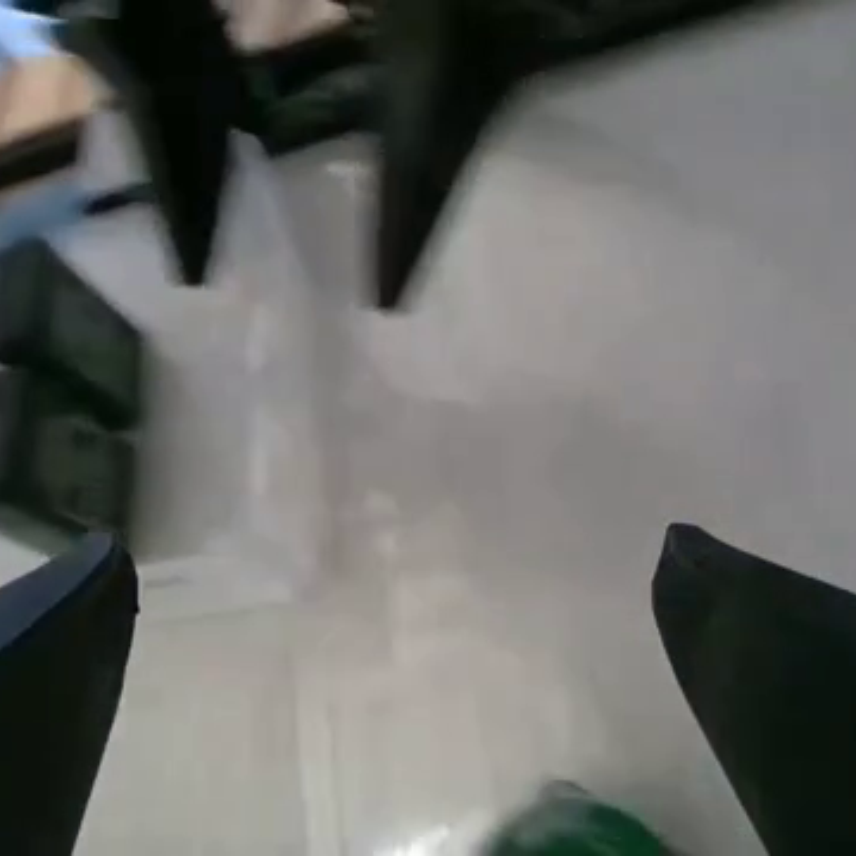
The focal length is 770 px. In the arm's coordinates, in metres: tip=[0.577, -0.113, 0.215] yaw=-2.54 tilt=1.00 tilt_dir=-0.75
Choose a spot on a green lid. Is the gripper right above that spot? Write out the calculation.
Green lid: at (578, 819)
Spot straight below the gripper: (536, 797)
Error right in the picture ≈ 0.013 m
Error up in the picture ≈ -0.011 m
Picture right, in the arm's axes = (cos(yaw), sin(yaw)) = (cos(-2.54), sin(-2.54)) = (-0.824, -0.566)
Picture up, in the arm's axes = (-sin(yaw), cos(yaw)) = (0.566, -0.824)
Move = error right · picture right + error up · picture up = 0.013 · (-0.824, -0.566) + (-0.011) · (0.566, -0.824) = (-0.017, 0.002) m
Target = tip + move = (0.577, -0.113) + (-0.017, 0.002) = (0.560, -0.111) m
Length of the move = √((-0.017)² + 0.002²) = 0.017 m
Lined up (within 0.02 m)? 0.017 < 0.02, so yes
